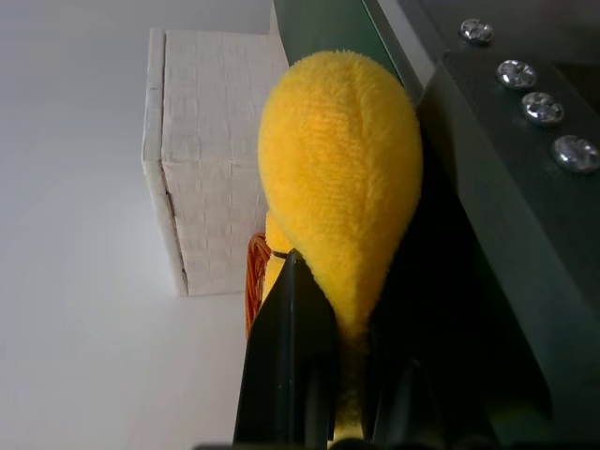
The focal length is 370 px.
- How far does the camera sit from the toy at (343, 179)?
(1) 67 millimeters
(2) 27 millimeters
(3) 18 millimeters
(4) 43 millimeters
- (1)
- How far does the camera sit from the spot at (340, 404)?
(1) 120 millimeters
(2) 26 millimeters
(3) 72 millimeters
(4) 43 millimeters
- (3)
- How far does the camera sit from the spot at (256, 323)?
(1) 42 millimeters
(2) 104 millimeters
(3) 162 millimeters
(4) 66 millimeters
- (4)
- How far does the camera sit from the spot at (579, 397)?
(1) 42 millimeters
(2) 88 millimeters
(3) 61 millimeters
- (3)
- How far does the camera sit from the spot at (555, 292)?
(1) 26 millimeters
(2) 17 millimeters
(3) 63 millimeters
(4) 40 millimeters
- (3)
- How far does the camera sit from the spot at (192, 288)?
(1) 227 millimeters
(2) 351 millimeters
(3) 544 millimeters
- (3)
